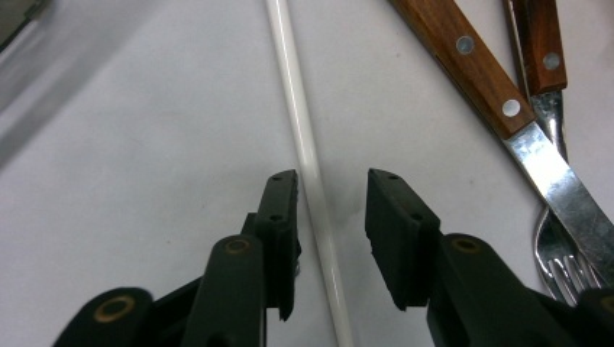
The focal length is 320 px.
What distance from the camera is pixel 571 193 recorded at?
117mm

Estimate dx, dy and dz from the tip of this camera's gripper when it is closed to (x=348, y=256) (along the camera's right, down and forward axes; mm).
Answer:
(6, 24, 7)

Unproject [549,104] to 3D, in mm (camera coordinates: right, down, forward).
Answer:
(90, -26, 116)

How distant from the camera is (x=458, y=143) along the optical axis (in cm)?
12.1

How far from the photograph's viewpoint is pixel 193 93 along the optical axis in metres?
0.113

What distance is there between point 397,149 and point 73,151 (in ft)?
0.387

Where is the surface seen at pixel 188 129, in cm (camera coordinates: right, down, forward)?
(-4.3, -1.6, 11.4)

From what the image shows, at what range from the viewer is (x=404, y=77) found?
0.118 metres

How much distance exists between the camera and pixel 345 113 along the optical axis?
11.7cm

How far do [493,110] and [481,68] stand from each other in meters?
0.015

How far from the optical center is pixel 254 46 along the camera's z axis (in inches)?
4.46

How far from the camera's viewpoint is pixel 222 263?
62mm

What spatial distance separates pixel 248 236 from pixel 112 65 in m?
0.086

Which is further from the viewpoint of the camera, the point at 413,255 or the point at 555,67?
the point at 555,67

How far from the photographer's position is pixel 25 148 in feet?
0.360

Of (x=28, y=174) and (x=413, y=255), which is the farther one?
(x=28, y=174)

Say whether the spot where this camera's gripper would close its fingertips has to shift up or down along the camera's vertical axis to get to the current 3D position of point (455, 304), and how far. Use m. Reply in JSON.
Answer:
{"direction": "down", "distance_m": 0.017}

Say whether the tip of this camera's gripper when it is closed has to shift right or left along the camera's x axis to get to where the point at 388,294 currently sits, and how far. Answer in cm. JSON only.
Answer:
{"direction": "right", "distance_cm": 2.3}

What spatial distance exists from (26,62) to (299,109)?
95 mm

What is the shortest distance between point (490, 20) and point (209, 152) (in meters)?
0.117

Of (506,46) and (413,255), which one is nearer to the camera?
(413,255)

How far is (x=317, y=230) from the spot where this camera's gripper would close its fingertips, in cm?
1.6

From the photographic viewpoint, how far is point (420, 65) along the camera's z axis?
4.65 inches

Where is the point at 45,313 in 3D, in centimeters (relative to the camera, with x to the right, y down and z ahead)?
(-9.5, 5.1, 11.4)

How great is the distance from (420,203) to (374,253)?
23 mm
